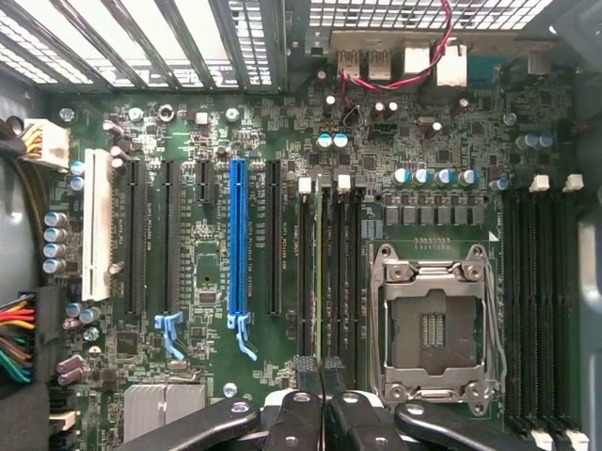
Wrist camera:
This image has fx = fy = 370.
> Quick one: depth of the ram at <319, 282>?
Approximately 22.0 centimetres.
> What distance is the motherboard at <202, 272> from the camera at?
Its depth is about 22.3 centimetres.
> How far apart, point to point, are the CPU socket at <433, 329> and the motherboard at <202, 272>?
Approximately 14.3 centimetres.
> What's the camera's distance to the spot at pixel <293, 255>?
22.5 centimetres, roughly.
> What is the depth value of the CPU socket at <433, 329>?
It's 22.2 centimetres away.
> Range to the spot at pixel <30, 350>?
The depth is 19.7 centimetres.
